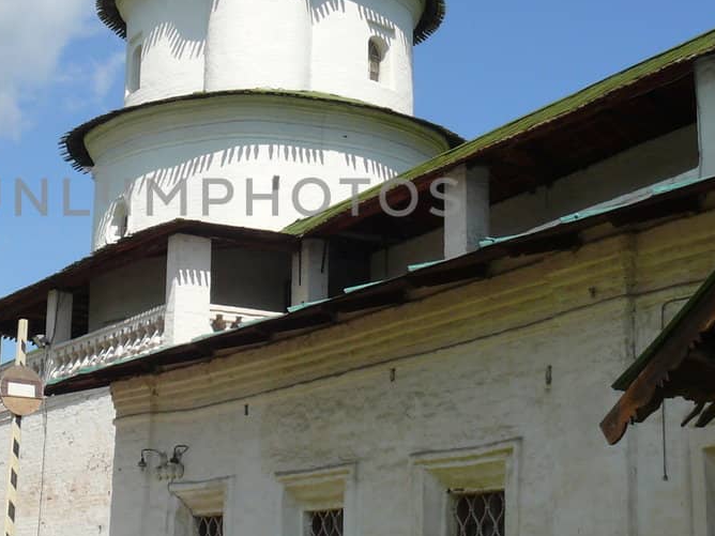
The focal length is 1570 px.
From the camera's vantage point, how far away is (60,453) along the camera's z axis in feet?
81.8

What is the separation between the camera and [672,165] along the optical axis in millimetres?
18095

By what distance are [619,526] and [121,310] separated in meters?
16.4

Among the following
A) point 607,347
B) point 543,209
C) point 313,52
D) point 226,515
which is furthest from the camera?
point 313,52

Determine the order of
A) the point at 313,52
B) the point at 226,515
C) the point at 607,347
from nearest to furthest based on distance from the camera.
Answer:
the point at 607,347, the point at 226,515, the point at 313,52

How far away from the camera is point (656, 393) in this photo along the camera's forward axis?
25.8ft

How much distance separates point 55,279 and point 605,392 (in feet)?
50.7

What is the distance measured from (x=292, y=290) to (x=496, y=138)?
18.4ft

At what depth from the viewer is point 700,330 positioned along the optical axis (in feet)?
24.5

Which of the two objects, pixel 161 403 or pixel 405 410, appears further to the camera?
pixel 161 403

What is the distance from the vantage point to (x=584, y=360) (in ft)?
35.4

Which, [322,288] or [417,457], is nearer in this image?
[417,457]

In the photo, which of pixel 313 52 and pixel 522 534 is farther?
pixel 313 52

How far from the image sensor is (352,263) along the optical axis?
23166mm

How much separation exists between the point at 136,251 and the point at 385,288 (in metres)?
11.4

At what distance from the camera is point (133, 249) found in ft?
74.1

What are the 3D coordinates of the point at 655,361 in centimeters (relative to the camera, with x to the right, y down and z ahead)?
(142, 44, 772)

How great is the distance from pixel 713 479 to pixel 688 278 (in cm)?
124

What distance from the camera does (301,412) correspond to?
13.6 meters

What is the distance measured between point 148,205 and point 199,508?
45.1ft

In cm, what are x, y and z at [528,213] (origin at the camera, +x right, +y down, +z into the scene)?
(214, -70, 2011)

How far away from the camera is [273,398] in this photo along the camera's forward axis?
1405 cm

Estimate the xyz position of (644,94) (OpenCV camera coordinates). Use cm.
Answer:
(298, -181, 1664)
